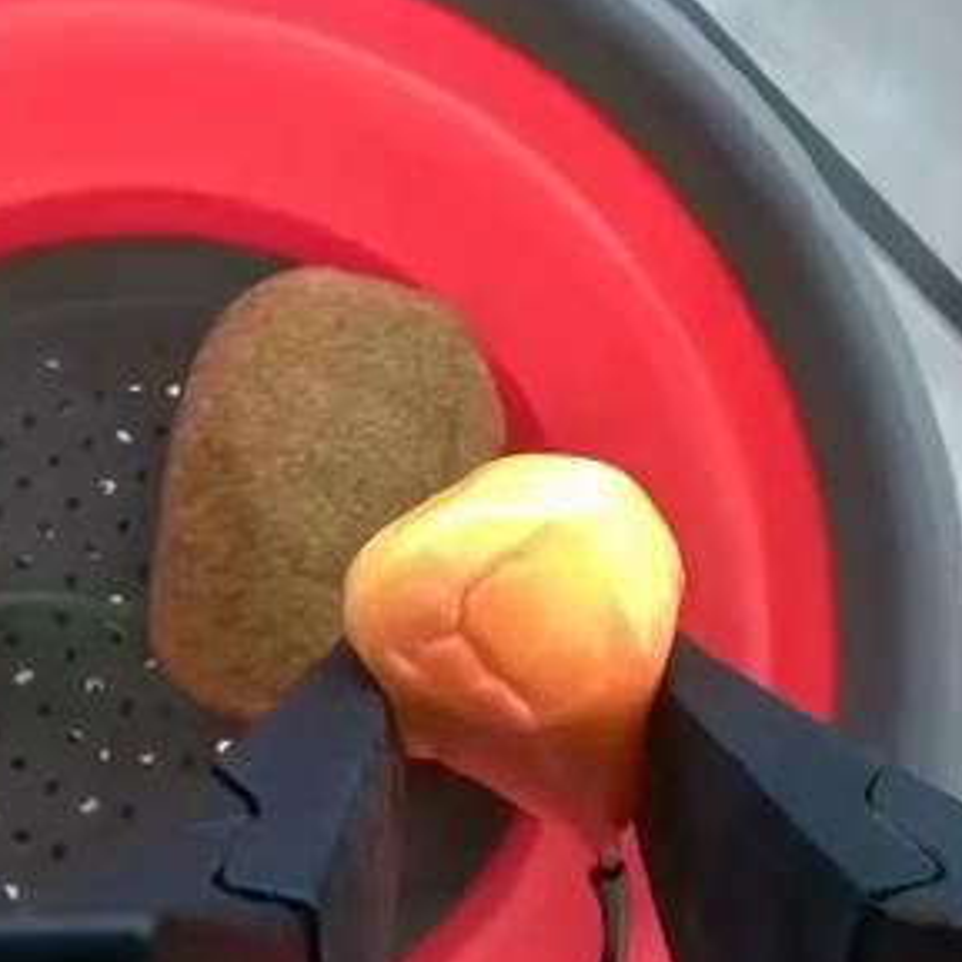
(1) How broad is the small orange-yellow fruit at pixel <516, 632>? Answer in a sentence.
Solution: Edge to edge, the small orange-yellow fruit at pixel <516, 632> spans 28 mm.
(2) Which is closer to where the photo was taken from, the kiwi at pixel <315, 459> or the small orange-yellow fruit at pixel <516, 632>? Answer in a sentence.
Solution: The nearer to the camera, of the kiwi at pixel <315, 459> and the small orange-yellow fruit at pixel <516, 632>, is the small orange-yellow fruit.
